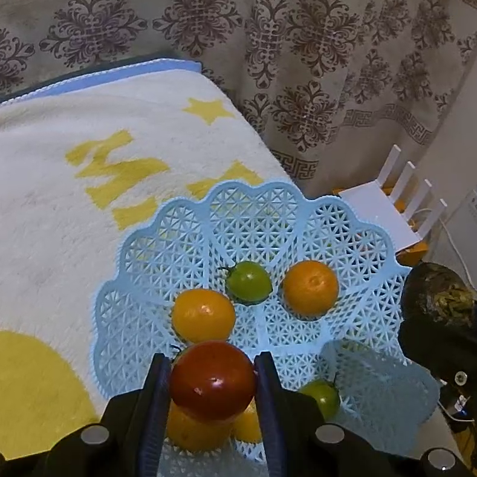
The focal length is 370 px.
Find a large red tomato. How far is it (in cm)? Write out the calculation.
Location: (214, 378)
Endpoints: (179, 356), (247, 405)
Span in the image = sqrt((247 - 179)**2 + (405 - 356)**2) = 84 px
Actual span ~ 2.6 cm
Distance = focal length * actual span / span in the image = 370 * 2.6 / 84 = 11.5 cm
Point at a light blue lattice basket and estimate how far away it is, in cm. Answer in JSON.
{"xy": [271, 226], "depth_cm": 27.1}
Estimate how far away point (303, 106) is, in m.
0.563
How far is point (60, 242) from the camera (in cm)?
28.3
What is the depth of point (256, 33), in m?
0.404
